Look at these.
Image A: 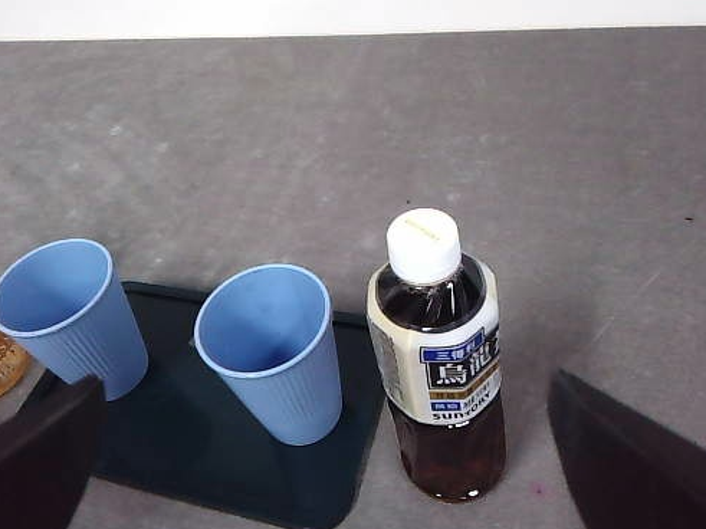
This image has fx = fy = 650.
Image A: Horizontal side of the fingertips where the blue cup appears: left
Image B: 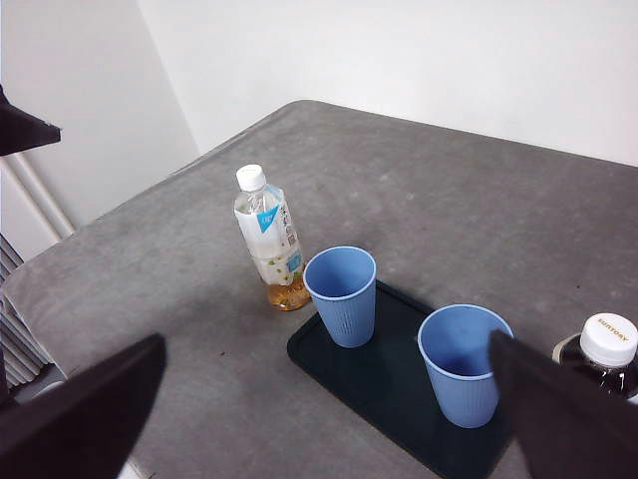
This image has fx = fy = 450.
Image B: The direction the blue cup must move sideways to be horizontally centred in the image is left.
